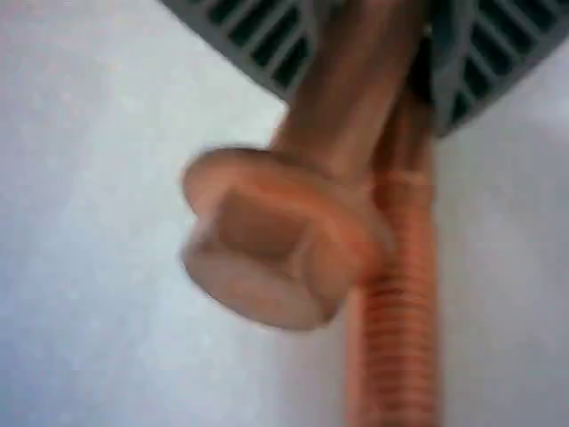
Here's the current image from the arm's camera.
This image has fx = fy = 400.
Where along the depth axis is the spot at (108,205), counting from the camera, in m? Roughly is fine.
0.13 m
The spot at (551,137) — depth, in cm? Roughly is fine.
12 cm
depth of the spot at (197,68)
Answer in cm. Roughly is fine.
10 cm
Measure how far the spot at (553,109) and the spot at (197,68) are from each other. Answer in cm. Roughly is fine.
10 cm
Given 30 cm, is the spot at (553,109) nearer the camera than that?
yes
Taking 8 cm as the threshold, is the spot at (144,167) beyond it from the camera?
yes
